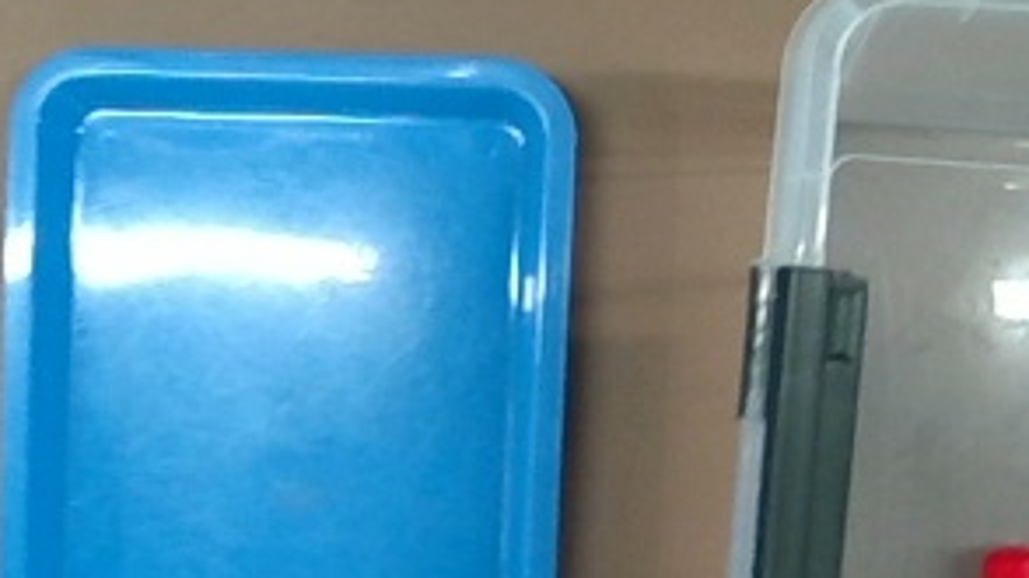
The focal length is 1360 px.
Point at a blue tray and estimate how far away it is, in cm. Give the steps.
Location: (285, 317)
Endpoints: (4, 399), (560, 424)
Size in pixels = sqrt((560 - 4)^2 + (424 - 399)^2) = 557 px
True size: about 26.3 cm
Depth = focal length * true size / size in pixels = 1360 * 26.3 / 557 = 64.2 cm
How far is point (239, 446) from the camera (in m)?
0.654
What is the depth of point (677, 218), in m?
0.629
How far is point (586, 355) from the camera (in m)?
0.636
